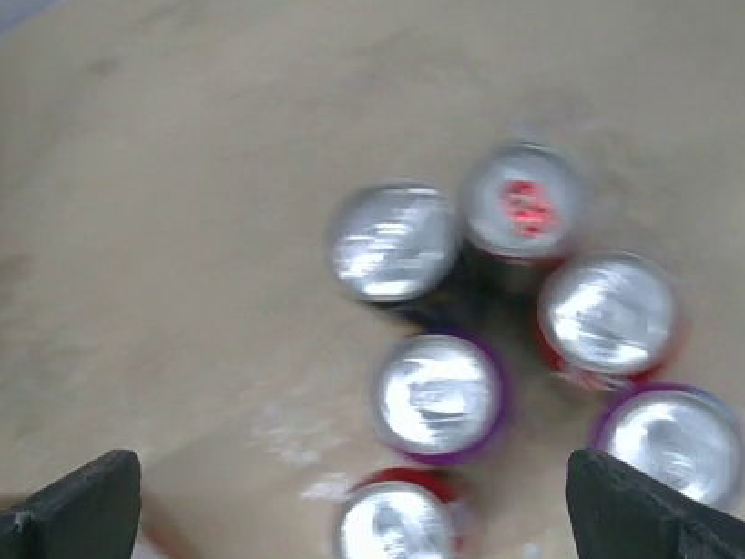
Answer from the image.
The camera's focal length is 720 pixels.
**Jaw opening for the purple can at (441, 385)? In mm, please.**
63 millimetres

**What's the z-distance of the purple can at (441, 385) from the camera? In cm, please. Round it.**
32 centimetres

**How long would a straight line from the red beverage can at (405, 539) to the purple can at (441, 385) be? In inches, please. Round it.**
3 inches

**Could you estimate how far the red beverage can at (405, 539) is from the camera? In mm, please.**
321 millimetres

